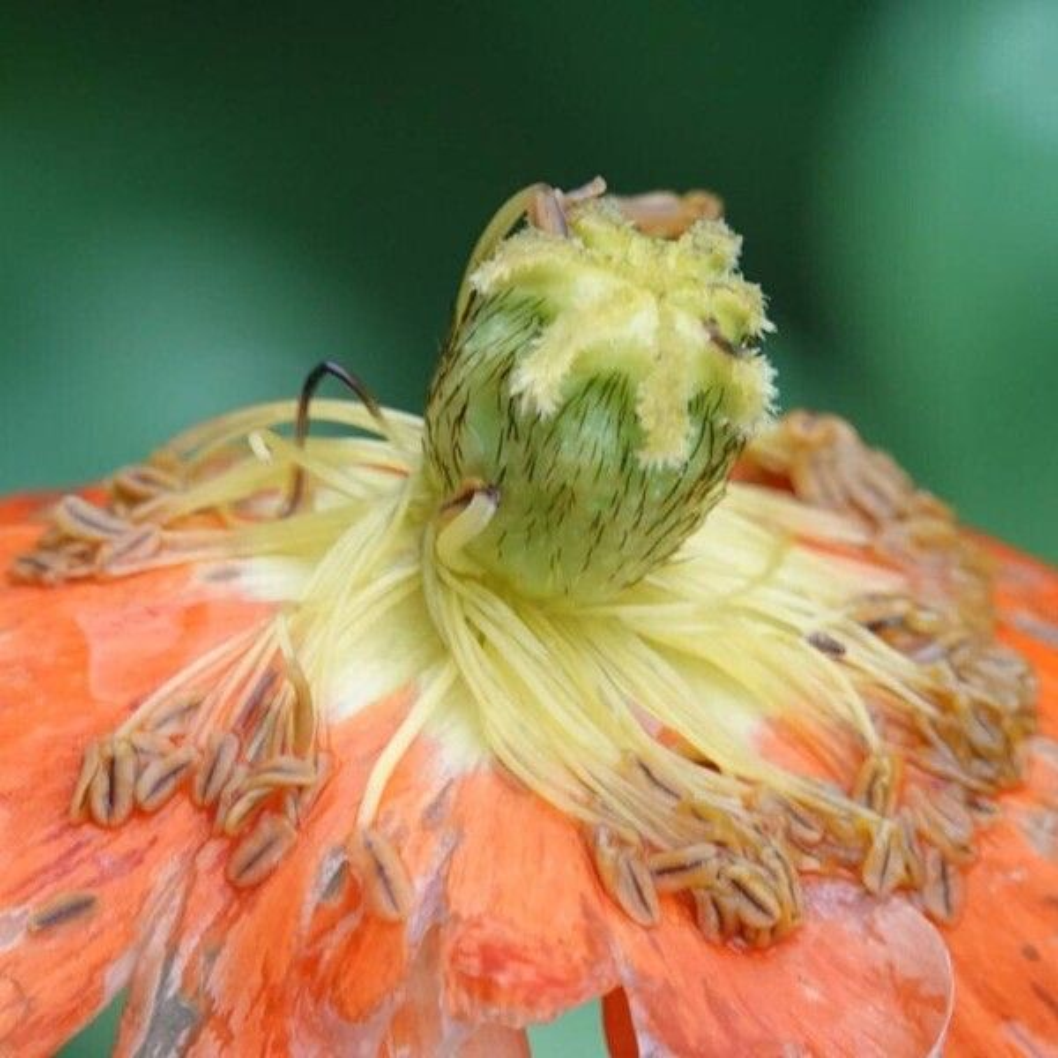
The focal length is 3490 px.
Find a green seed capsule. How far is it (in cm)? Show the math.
Location: (596, 397)
Edges: (519, 591), (699, 221)
Apparent size = sqrt((699 - 519)^2 + (591 - 221)^2) = 411 px
Physical size ≈ 1.2 cm
Depth = focal length * physical size / apparent size = 3490 * 1.2 / 411 = 10.2 cm
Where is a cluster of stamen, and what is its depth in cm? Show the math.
Location: (572, 669)
Edges: (14, 570), (1030, 732)
Apparent size = sqrt((1030 - 14)^2 + (732 - 570)^2) = 1029 px
Physical size ≈ 3.2 cm
Depth = focal length * physical size / apparent size = 3490 * 3.2 / 1029 = 10.9 cm
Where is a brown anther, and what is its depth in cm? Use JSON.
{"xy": [669, 210], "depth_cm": 11.8}
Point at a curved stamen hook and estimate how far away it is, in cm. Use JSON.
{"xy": [304, 418], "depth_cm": 11.5}
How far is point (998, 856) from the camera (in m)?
0.109
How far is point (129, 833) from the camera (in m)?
0.102
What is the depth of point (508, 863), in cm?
10.1
